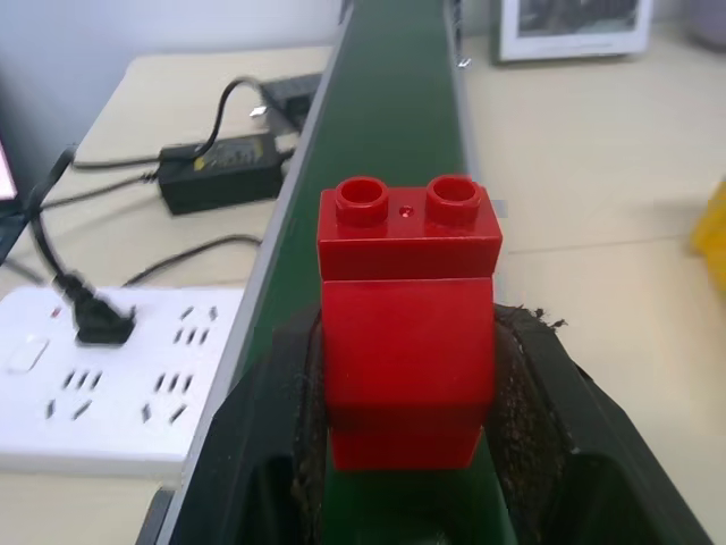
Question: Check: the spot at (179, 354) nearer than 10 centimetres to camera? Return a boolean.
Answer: false

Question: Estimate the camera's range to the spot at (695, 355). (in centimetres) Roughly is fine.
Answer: 24

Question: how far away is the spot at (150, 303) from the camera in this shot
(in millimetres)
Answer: 246

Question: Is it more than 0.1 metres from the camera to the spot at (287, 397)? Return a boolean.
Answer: false

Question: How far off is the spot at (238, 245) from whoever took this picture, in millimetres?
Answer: 323

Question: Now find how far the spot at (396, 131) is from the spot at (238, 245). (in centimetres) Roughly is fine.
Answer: 14

